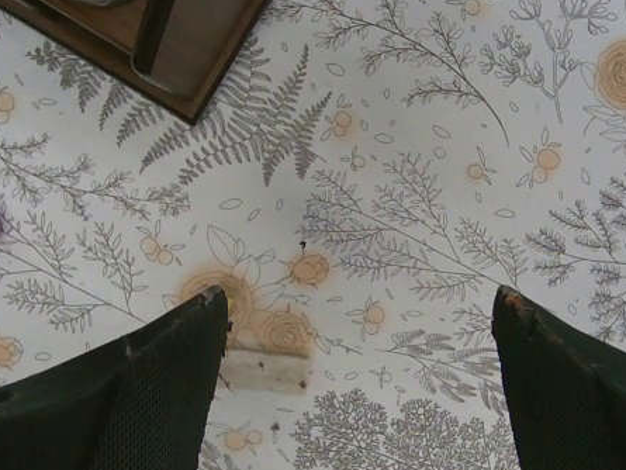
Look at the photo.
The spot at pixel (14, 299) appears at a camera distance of 12.3 inches.
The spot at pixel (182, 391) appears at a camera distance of 4.6 inches.
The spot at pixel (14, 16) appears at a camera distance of 11.1 inches.
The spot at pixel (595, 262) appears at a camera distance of 12.0 inches.
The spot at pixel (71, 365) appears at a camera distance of 3.8 inches.
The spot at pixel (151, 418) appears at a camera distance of 4.0 inches.
